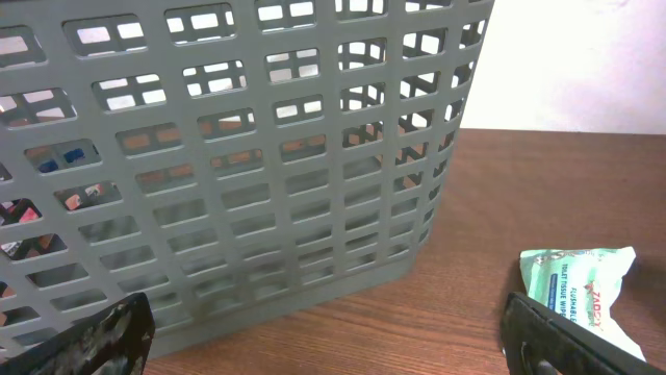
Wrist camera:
Looking down the gripper's axis, the fingertips are behind the mint-green packet at column 572, row 277 by 5.2 inches.
The lateral move that lines the hand up with the mint-green packet at column 572, row 277 is 7.3 inches to the right.
